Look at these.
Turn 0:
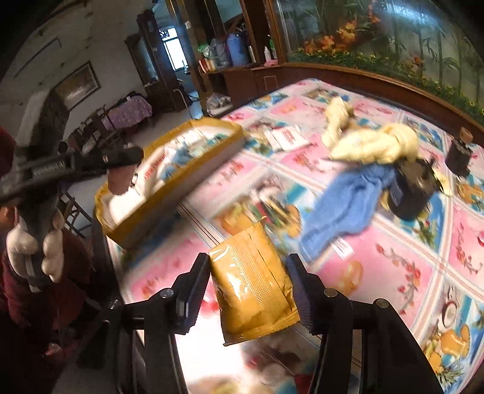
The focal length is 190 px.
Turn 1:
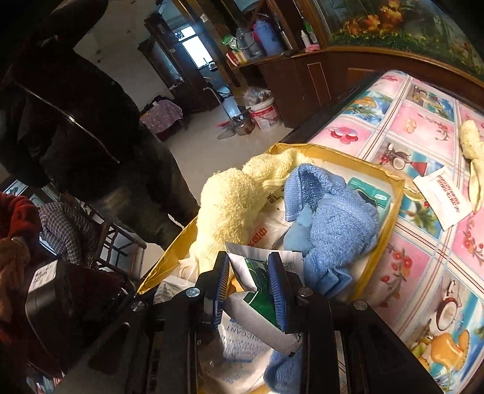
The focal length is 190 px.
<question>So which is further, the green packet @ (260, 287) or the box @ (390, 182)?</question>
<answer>the box</answer>
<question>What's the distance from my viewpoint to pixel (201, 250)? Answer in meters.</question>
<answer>0.143 m</answer>
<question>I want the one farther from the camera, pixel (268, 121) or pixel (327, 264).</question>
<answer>pixel (268, 121)</answer>
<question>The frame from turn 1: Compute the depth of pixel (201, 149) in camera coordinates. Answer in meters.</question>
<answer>2.288 m</answer>
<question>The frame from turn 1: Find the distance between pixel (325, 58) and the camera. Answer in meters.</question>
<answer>0.899 m</answer>
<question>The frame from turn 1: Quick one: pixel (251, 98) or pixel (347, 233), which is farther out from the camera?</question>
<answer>pixel (251, 98)</answer>
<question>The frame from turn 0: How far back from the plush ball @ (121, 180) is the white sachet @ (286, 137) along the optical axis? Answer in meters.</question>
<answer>0.160 m</answer>
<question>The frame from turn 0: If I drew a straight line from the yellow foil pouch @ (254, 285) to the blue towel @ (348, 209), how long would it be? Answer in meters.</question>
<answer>0.154 m</answer>
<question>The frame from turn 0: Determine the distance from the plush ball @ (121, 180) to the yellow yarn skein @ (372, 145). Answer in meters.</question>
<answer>0.276 m</answer>
